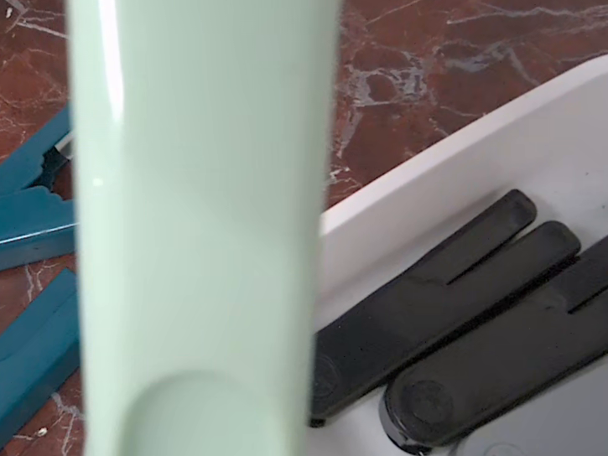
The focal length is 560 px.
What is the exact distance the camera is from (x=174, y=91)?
0.047 meters

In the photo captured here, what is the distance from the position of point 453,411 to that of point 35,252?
21.2 cm

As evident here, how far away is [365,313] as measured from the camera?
0.255 metres

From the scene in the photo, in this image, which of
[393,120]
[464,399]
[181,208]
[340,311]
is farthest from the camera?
[393,120]

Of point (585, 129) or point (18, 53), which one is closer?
point (585, 129)

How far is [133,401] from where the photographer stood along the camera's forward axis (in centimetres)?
5.4

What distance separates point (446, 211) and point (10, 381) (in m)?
0.212

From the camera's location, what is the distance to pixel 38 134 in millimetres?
308

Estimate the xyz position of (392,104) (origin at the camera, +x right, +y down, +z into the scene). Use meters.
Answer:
(0.046, -0.066, 0.347)

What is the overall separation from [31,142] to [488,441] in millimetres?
268

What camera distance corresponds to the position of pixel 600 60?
0.265 metres

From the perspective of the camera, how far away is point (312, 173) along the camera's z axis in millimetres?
52

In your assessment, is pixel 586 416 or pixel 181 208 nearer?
pixel 181 208

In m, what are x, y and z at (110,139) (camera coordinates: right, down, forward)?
(-0.017, -0.007, 0.047)

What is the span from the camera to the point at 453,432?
0.236 metres

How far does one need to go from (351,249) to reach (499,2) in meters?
0.216

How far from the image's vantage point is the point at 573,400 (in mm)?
245

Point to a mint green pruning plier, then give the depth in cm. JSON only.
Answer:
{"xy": [196, 132], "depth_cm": 4.8}
